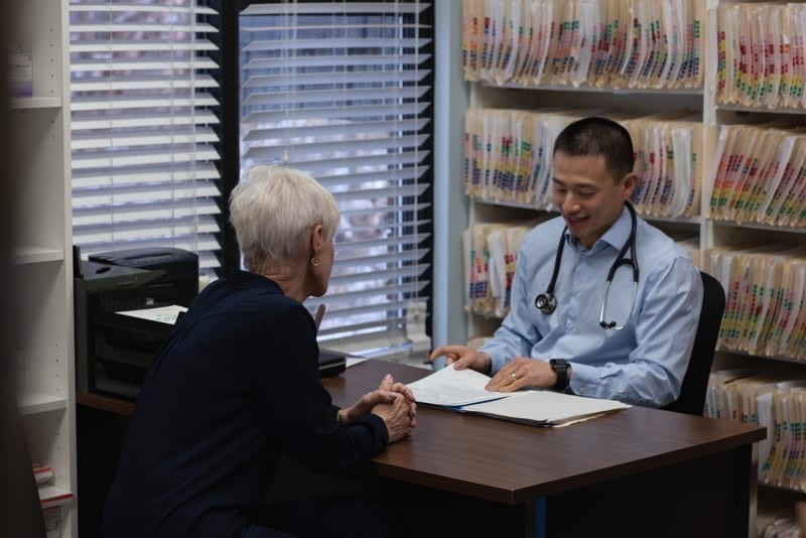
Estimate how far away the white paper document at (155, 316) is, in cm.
459.1
